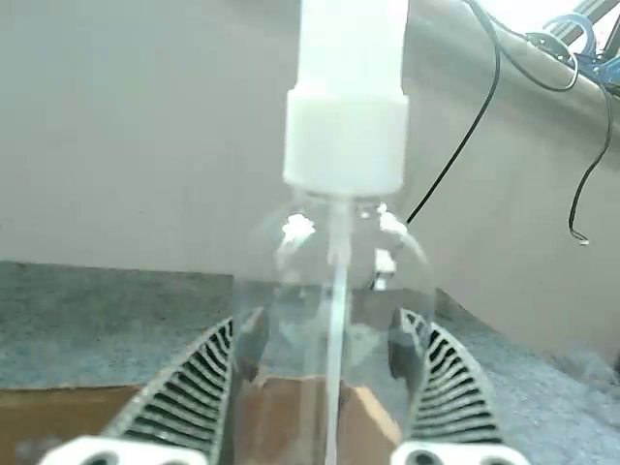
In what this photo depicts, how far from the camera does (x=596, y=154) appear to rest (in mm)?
688

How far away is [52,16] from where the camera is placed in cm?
39.0

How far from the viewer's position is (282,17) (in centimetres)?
46.1

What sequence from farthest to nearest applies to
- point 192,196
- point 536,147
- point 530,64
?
point 536,147 > point 530,64 > point 192,196

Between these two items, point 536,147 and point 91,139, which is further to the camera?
point 536,147

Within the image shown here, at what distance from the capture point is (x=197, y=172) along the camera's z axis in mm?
499

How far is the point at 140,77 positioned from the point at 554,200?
61.8 cm

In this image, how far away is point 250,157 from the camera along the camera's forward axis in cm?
51.3

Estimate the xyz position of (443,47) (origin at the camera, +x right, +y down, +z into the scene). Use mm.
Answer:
(145, -221, 523)

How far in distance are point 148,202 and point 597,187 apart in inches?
27.00

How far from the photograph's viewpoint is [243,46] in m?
0.459

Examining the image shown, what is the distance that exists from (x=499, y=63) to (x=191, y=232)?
0.434 metres

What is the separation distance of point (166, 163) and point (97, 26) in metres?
0.143

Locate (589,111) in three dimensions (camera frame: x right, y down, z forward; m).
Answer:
(0.394, -0.178, 0.645)

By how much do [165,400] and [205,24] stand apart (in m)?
0.433

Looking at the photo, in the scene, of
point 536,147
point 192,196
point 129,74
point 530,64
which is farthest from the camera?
point 536,147

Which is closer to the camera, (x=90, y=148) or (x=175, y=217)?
(x=90, y=148)

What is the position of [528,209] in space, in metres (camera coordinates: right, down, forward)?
(0.324, -0.036, 0.688)

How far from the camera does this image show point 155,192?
49.1cm

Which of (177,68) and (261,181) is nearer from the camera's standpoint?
(177,68)

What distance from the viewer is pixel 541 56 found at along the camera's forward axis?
1.848 feet

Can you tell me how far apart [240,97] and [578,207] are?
0.578m

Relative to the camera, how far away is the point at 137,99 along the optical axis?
44.6 cm
